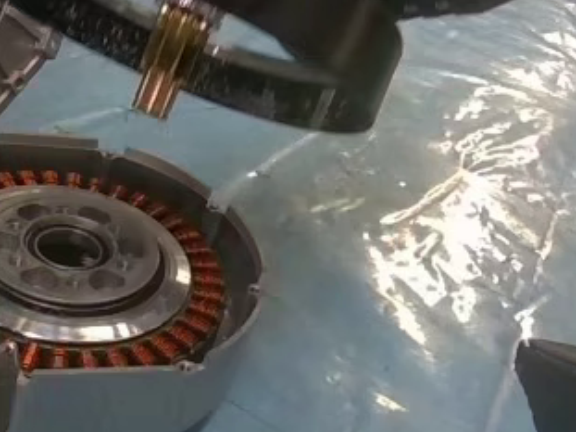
**Please give distance of the spot at (430, 375) from the spot at (75, 236). Report lengths in inches. Tell me briefly.**
Close to 4.4 inches.

**Give me the depth of the spot at (549, 86). Report lengths in inches. Tell me briefly.**
Close to 18.7 inches.

**Do you think the spot at (75, 236) or the spot at (160, 62) is closer to the camera? Tell me briefly.**
The spot at (160, 62) is closer to the camera.

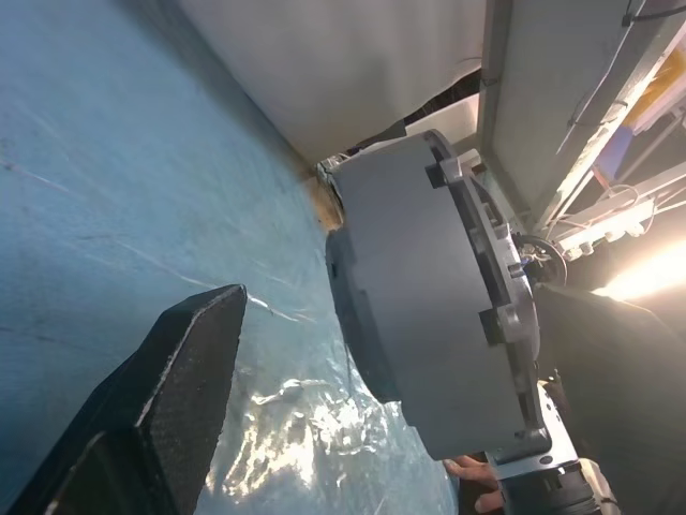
**Please give distance of the spot at (66, 161) from the spot at (160, 233). Report lengths in inches. Tell me briefly.**
Close to 2.3 inches.

**Give me the depth of the spot at (66, 161). Report lengths in inches. Tell me briefly.**
Close to 7.2 inches.

**Do you think the spot at (182, 122) or the spot at (120, 305) is closer to the camera? Tell me briefly.**
The spot at (120, 305) is closer to the camera.

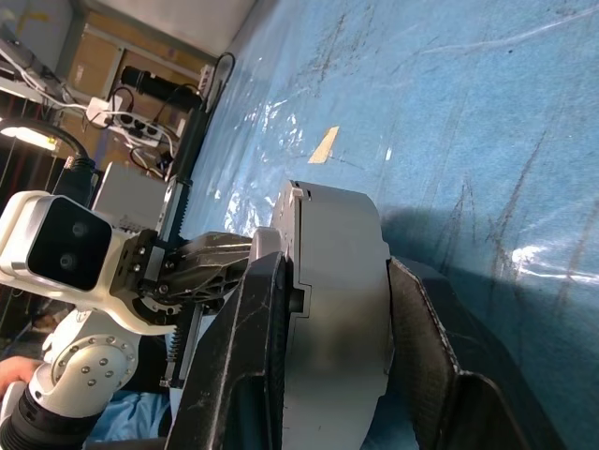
**Please give distance of the spot at (504, 221) from the spot at (65, 233). Report lengths in inches. Tell me briefly.**
Close to 7.3 inches.

**Give me the depth of the spot at (389, 194). Report lengths in inches. Tell me briefly.**
Close to 6.3 inches.

**Do you think the spot at (433, 112) or the spot at (146, 253) is closer to the camera? Tell me briefly.**
The spot at (433, 112) is closer to the camera.

